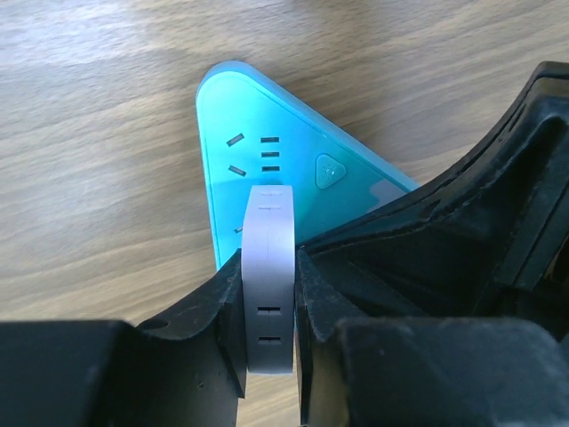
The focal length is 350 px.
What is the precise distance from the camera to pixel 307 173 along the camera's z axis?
14.9cm

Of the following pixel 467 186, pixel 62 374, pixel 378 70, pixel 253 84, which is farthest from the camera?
pixel 378 70

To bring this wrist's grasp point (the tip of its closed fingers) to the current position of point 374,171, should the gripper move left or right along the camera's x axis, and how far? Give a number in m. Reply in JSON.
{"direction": "right", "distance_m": 0.043}

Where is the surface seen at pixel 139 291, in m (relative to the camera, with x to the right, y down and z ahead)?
(-0.087, 0.043, 0.204)

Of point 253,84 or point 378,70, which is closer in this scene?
point 253,84

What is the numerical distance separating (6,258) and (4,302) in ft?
0.095

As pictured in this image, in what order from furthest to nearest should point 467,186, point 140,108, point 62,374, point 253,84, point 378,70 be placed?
point 378,70, point 140,108, point 253,84, point 467,186, point 62,374

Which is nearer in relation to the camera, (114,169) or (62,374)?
(62,374)

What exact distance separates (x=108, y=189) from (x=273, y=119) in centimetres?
9.3

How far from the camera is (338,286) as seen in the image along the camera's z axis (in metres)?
0.138

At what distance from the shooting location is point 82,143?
0.158 m

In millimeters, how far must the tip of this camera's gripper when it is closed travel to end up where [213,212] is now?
34

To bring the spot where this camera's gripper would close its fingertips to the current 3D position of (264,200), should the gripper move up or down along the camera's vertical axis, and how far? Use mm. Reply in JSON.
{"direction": "up", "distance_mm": 23}

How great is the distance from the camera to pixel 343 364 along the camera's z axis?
3.3cm

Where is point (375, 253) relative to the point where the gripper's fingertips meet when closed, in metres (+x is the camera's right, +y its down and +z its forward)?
(0.038, -0.004, -0.023)

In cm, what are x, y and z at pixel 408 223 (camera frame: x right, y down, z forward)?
(4.0, 0.2, 11.3)

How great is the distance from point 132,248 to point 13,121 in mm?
79

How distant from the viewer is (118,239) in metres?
0.185

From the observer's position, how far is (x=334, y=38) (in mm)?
165

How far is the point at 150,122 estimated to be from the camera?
161 millimetres

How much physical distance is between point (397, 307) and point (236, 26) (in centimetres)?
13.4

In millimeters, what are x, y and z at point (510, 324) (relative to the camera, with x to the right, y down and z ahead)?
(23, 11, 35)

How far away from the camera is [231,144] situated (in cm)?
14.2

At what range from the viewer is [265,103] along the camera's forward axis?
0.442 ft

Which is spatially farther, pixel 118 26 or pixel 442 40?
pixel 442 40

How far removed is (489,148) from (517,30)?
0.142 m

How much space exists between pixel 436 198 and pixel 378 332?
0.088 meters
